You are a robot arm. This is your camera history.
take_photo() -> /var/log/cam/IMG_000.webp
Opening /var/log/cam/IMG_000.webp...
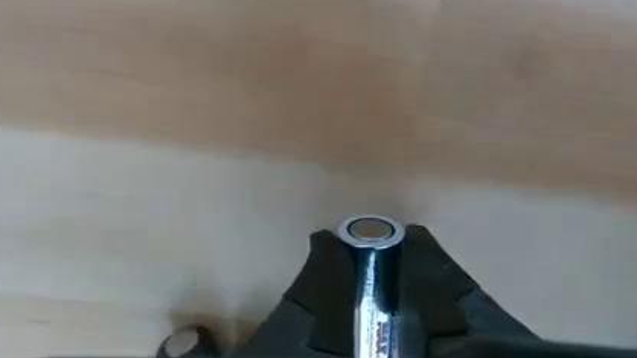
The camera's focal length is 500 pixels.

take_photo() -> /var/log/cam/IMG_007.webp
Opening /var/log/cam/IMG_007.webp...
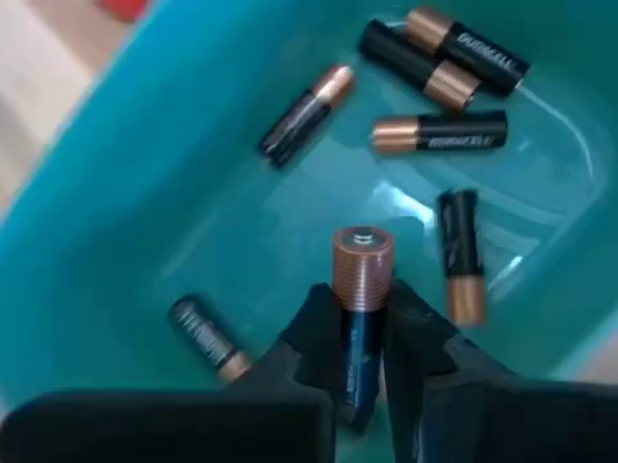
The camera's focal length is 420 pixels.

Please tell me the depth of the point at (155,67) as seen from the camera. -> about 0.120 m
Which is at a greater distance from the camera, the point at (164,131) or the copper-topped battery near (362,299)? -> the point at (164,131)
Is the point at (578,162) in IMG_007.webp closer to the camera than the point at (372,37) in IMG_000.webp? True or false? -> false
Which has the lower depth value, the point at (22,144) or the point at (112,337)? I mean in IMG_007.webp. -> the point at (112,337)
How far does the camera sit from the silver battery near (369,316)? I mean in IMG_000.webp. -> about 0.085 m
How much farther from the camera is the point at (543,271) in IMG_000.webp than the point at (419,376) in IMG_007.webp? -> 0.070 m
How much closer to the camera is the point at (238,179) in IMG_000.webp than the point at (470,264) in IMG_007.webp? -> 0.037 m
